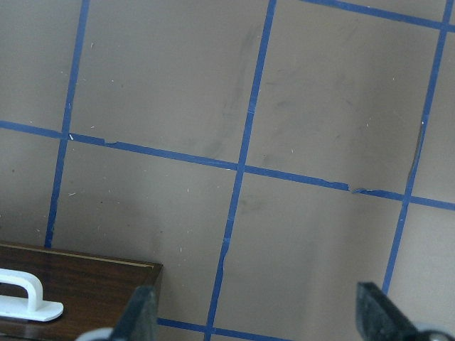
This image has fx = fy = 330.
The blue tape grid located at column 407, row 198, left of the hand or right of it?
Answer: Right
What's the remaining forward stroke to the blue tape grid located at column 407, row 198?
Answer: 30.6 cm
